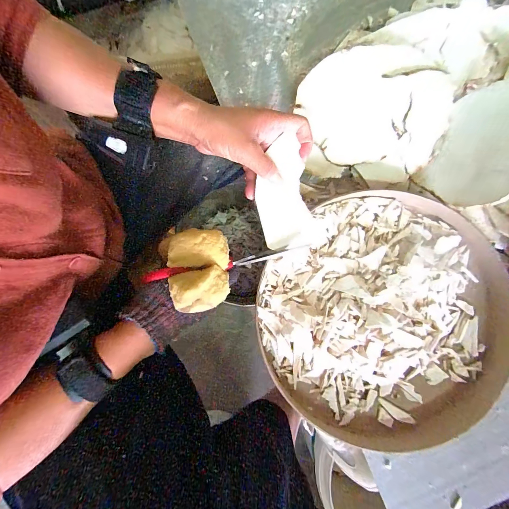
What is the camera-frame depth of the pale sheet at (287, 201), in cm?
31.5
